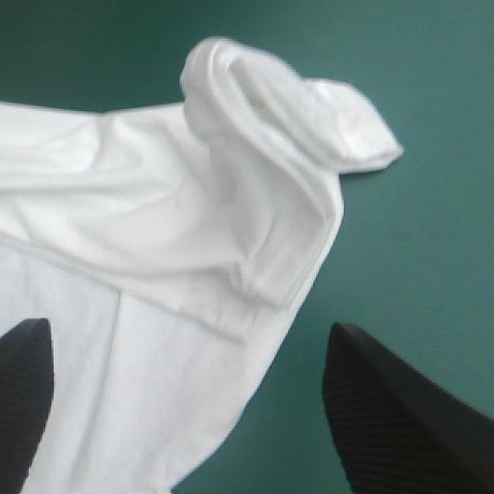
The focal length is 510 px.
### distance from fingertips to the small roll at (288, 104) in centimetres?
25.5 centimetres

